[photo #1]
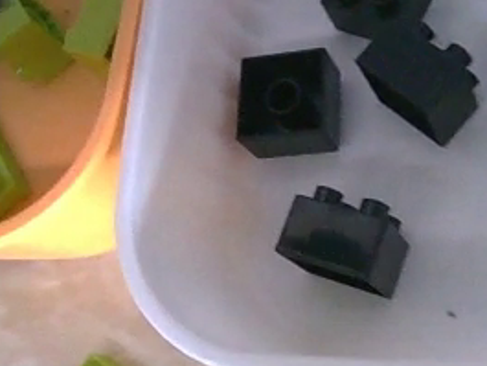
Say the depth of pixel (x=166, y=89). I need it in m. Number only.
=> 0.229
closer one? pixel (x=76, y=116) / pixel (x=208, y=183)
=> pixel (x=208, y=183)
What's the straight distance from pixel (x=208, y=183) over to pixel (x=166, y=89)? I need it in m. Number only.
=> 0.036
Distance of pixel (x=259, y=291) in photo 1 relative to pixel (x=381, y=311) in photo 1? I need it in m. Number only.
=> 0.042
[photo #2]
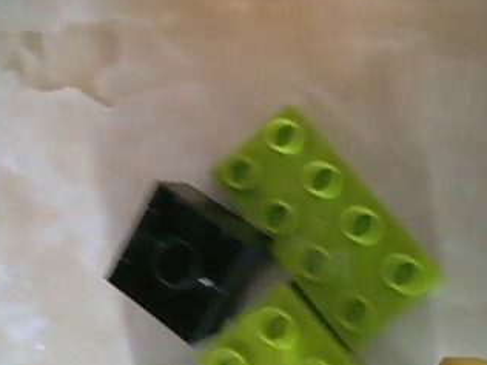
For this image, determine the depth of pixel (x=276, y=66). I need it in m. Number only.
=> 0.186
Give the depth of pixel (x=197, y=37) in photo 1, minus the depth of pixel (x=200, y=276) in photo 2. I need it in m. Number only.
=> 0.089
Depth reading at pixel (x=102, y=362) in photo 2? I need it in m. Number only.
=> 0.188
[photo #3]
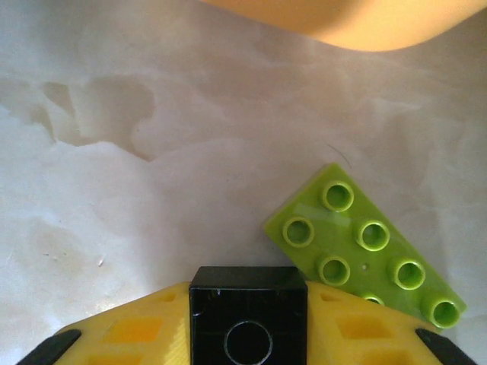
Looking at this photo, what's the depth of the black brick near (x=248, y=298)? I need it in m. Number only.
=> 0.079
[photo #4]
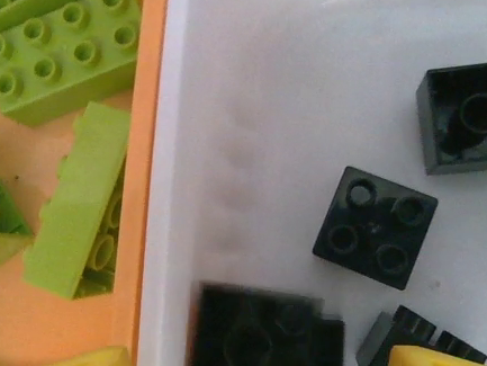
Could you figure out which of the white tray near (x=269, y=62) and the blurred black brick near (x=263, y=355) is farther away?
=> white tray
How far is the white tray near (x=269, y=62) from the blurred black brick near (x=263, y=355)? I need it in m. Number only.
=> 0.107
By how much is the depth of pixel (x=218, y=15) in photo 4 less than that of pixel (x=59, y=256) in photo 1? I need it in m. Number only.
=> 0.145
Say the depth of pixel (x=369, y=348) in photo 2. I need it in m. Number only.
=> 0.170
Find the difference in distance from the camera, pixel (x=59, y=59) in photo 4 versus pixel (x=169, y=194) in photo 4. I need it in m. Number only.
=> 0.062
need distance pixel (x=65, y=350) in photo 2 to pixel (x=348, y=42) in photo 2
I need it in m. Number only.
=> 0.130
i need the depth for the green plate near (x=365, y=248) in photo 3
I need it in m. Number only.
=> 0.089
